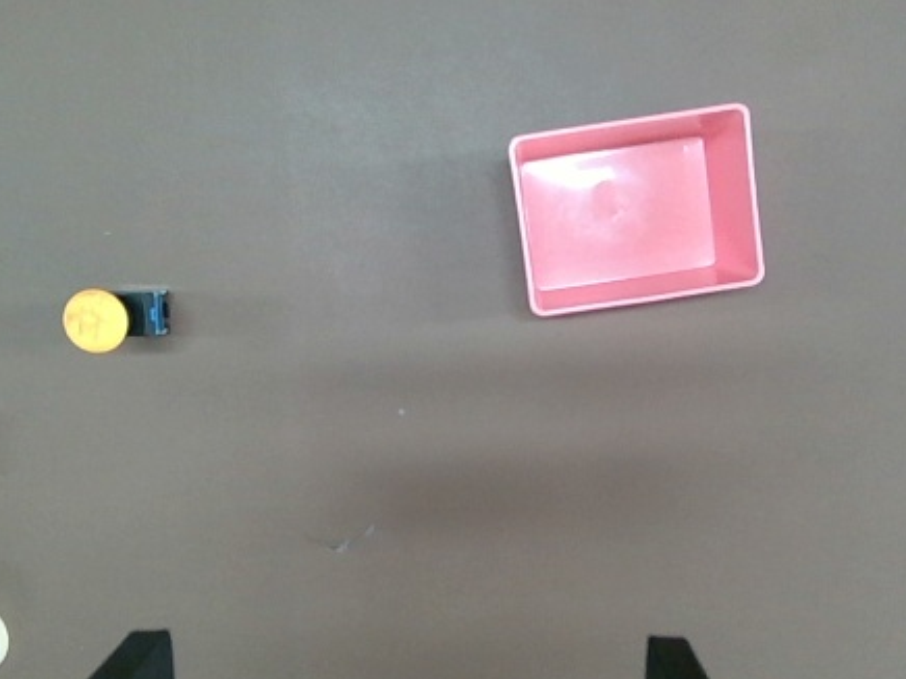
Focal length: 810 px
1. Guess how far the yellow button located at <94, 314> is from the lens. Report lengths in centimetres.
48.5 centimetres.
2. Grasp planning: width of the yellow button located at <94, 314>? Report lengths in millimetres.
38 millimetres.
